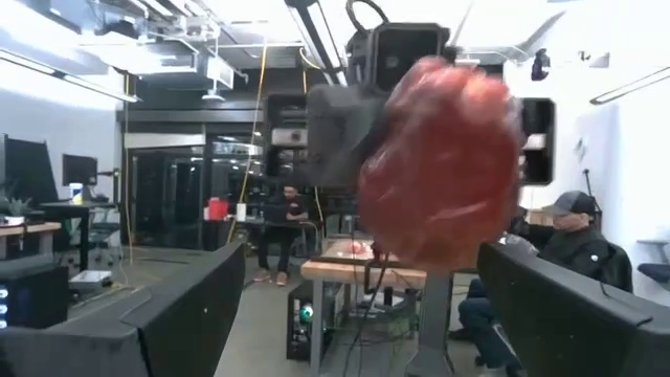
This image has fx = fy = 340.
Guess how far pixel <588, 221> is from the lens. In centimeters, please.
Roughly 194.6 cm.

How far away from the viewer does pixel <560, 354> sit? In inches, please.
Close to 2.9 in.

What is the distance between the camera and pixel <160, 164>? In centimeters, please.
526.1 cm, roughly.

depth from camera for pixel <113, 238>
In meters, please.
Around 4.728 m.

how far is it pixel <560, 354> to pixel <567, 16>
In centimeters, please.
Close to 461.2 cm.

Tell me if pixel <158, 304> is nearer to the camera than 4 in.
yep

